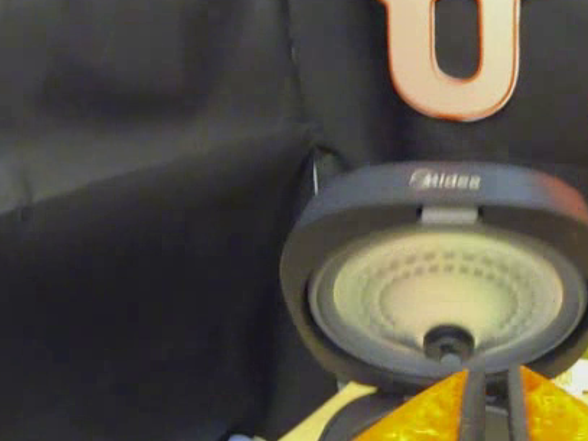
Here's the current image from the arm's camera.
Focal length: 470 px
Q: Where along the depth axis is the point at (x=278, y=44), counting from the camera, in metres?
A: The camera is 0.973m from the point at (x=278, y=44).
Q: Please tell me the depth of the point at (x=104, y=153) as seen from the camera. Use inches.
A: Its depth is about 29.1in.
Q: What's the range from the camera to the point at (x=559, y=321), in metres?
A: Maybe 0.293m.
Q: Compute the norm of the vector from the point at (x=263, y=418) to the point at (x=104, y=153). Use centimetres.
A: About 90.7cm apart.
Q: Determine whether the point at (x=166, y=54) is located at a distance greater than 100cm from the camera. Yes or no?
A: No
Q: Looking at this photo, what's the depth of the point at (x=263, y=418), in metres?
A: Depth: 1.227m.
